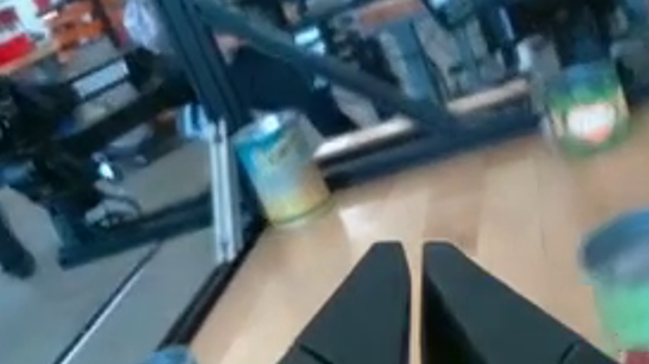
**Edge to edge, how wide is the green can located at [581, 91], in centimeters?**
6.6

